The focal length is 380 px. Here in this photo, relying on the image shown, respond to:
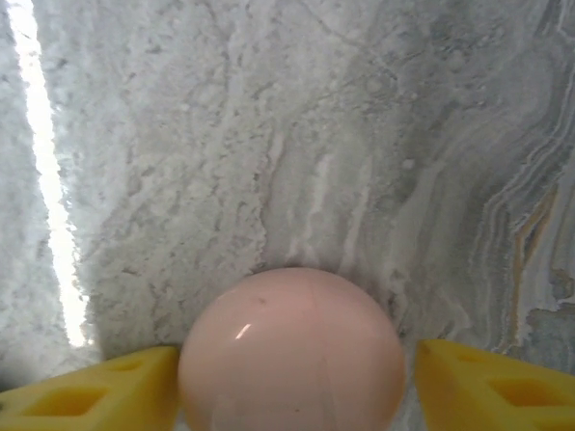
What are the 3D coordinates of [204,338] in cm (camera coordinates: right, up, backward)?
(-1.7, -2.5, -7.7)

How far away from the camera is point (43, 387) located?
0.230 feet

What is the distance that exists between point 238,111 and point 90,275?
0.163 ft

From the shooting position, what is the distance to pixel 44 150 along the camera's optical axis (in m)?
0.077

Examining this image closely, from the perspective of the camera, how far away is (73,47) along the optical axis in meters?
0.073

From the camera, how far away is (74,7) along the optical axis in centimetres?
7.1

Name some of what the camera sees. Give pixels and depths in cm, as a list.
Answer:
- pale pink round charging case [291,361]: 7.5 cm

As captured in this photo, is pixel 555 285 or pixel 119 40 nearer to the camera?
pixel 119 40

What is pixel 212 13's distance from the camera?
0.242ft

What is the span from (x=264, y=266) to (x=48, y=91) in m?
0.057

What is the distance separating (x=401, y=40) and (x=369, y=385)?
0.073 meters

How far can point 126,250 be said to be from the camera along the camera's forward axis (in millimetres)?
85

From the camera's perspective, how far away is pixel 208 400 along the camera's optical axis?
3.00 inches

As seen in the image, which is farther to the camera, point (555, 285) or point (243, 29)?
point (555, 285)

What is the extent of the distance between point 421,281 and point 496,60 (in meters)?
0.054

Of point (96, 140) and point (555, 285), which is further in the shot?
point (555, 285)

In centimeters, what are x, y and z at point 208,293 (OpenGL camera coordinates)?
(-1.9, -1.8, -8.9)

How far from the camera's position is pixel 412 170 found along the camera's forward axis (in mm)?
86
